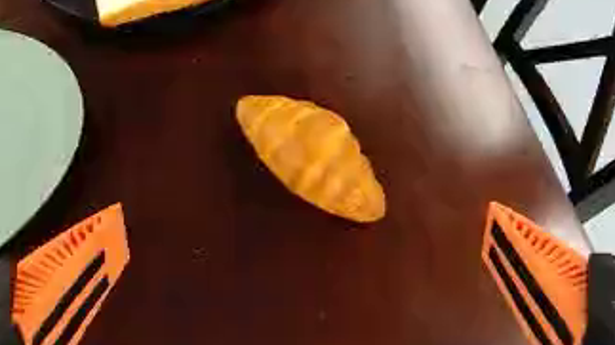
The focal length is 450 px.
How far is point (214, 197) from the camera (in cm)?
34.1
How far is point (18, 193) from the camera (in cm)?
31.8
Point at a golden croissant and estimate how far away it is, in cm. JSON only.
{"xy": [303, 142], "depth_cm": 32.6}
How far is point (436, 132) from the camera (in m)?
0.39
